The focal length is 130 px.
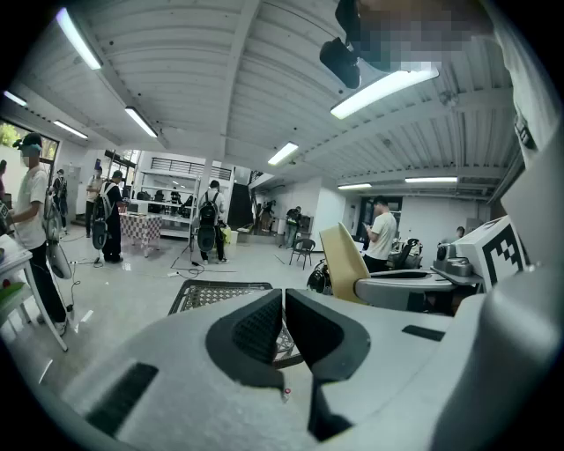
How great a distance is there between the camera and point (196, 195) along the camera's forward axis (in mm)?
3743

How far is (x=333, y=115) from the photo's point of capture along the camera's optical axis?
67.00 inches

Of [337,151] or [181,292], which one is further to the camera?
[337,151]

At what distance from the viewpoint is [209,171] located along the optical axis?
3.793 metres

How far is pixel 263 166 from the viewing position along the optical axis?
4427 mm

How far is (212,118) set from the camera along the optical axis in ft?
6.724

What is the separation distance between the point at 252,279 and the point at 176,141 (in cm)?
427.4

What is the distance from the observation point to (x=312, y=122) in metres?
1.992

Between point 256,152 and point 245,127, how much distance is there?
123.9 cm

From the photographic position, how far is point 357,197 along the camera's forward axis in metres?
5.219

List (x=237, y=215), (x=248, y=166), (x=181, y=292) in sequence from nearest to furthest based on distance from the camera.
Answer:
(x=181, y=292)
(x=248, y=166)
(x=237, y=215)

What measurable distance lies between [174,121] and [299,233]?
484.7 cm

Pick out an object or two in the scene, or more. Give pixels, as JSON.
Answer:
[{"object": "table", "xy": [141, 230]}]

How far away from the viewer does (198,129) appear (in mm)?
2379

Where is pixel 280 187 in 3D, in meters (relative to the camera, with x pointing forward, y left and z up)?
(6.215, 0.056, 1.792)

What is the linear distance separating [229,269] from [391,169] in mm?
4626

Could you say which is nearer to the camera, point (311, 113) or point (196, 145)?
point (311, 113)

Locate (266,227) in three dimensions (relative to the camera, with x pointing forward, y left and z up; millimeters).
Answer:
(5455, 631, -130)
